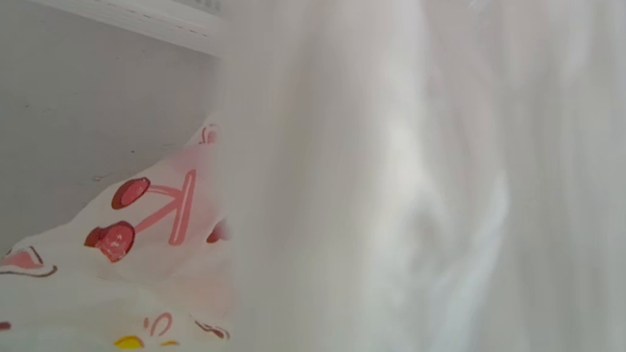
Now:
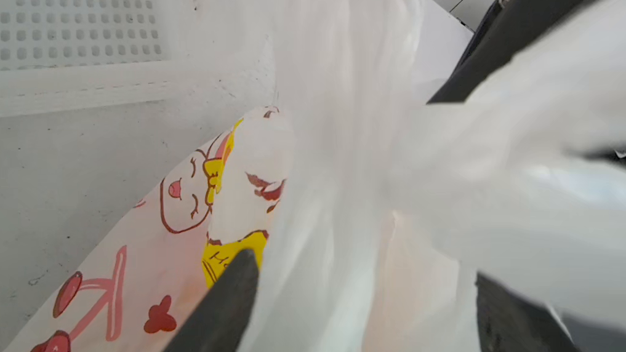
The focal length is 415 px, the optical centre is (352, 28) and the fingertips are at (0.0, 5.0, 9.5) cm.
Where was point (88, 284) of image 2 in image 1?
[156, 188]
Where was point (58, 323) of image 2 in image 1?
[122, 214]
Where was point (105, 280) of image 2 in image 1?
[175, 190]
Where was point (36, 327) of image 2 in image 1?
[96, 212]
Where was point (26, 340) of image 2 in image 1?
[87, 219]
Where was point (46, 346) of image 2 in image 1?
[108, 231]
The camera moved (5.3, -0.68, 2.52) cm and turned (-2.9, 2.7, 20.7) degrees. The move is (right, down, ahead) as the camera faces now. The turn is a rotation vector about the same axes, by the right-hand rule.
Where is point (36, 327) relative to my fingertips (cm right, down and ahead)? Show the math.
Match in image 1: (96, 212)
Lens distortion: small
Without the rotation = (96, 212) rotated by (2.9, -2.7, -20.7) degrees = (155, 273)
Parallax in x = 155 - 36 = 119 px
Pixels from centre = 155 - 352 = -197 px
Depth = (focal length · move right - pixels from centre · move ahead) / parallax = (415 · 5.3 - (-197) · 2.52) / 119 = (2199.5 - (-496.44)) / 119 = 2695.94 / 119 = 22.7 cm
Right of the camera ≈ -17.4 cm
Down from the camera ≈ 15.3 cm
From the fingertips = (right, down, depth) - fingertips = (-17.4, 15.3, 22.7) - (0.0, 5.0, 9.5) = (-17.4, 10.3, 13.2) cm
Between the fingers? no
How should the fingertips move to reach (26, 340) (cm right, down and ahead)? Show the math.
Match in image 1: (87, 219)
Lens distortion: small
Without the rotation = (87, 219) rotated by (2.9, -2.7, -20.7) degrees = (149, 283)
Parallax in x = 149 - 26 = 123 px
Pixels from centre = 149 - 352 = -203 px
Depth = (focal length · move right - pixels from centre · move ahead) / parallax = (415 · 5.3 - (-203) · 2.52) / 123 = (2199.5 - (-511.56)) / 123 = 2711.06 / 123 = 22.0 cm
Right of the camera ≈ -17.4 cm
Down from the camera ≈ 15.5 cm
From the fingertips = (right, down, depth) - fingertips = (-17.4, 15.5, 22.0) - (0.0, 5.0, 9.5) = (-17.4, 10.5, 12.5) cm
Between the fingers? no
